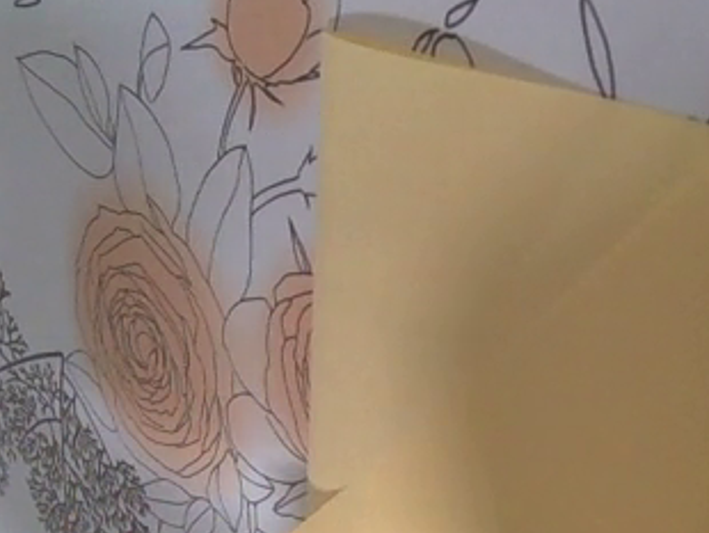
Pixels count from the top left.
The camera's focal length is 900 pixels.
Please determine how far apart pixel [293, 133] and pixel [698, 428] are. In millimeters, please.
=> 51 millimeters
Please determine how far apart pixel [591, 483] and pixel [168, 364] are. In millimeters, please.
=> 70 millimeters
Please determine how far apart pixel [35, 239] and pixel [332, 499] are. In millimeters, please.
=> 73 millimeters
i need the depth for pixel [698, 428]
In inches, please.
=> 2.6 inches
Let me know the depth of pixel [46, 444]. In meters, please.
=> 0.167 meters
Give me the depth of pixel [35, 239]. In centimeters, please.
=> 14.9 centimeters
